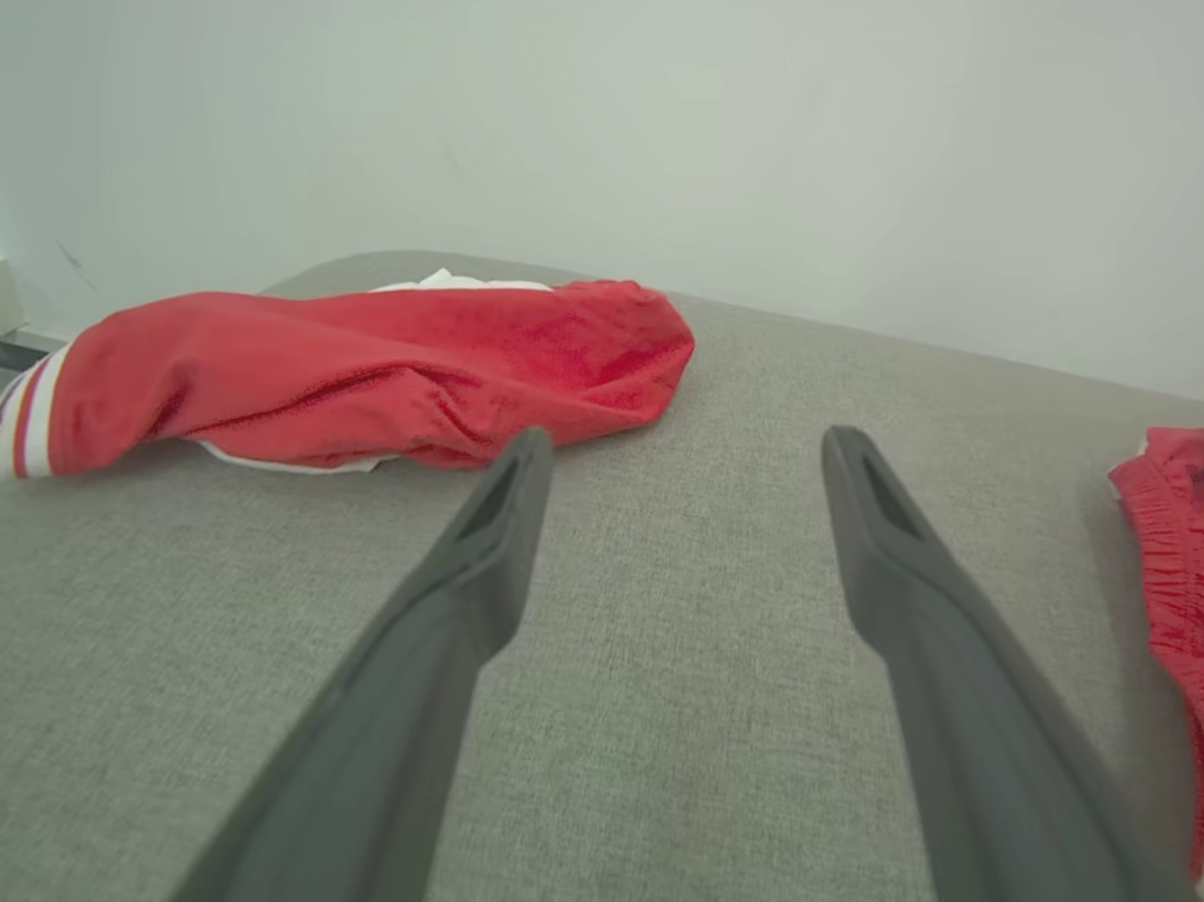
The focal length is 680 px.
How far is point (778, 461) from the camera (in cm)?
30.9
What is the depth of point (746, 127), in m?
0.591
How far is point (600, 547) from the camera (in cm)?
25.4
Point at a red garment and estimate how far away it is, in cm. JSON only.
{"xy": [334, 382], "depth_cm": 23.3}
